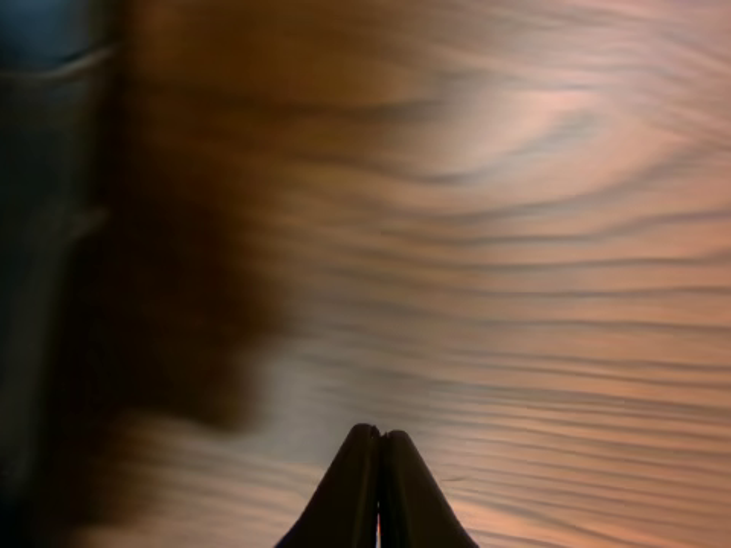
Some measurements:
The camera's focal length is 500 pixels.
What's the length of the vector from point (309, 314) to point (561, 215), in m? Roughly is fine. Around 0.07 metres
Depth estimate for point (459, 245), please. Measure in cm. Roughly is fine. Around 13 centimetres
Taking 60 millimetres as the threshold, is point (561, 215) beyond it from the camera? Yes
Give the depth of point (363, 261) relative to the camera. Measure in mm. Around 136 millimetres
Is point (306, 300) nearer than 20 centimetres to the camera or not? Yes
